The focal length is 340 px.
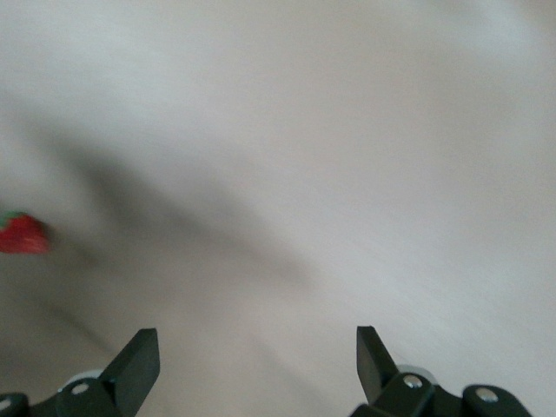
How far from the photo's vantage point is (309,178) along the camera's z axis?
0.849 ft

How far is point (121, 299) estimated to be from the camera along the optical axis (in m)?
0.26

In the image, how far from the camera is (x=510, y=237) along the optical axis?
0.26 meters

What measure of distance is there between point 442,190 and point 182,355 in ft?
0.78

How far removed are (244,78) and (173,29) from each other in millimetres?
67

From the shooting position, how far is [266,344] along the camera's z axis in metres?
0.26

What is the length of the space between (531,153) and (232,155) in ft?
0.77

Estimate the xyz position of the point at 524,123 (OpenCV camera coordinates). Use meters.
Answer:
(0.191, -0.067, 0.260)

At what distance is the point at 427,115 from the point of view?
260mm

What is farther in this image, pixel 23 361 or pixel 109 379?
pixel 23 361

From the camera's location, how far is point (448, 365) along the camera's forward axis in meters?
0.26

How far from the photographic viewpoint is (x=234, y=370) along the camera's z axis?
0.26 meters

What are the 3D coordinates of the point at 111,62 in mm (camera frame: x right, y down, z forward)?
(-131, -114, 259)

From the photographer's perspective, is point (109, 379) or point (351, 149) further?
point (351, 149)

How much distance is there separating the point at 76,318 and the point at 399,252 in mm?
254

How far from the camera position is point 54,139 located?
25.9cm
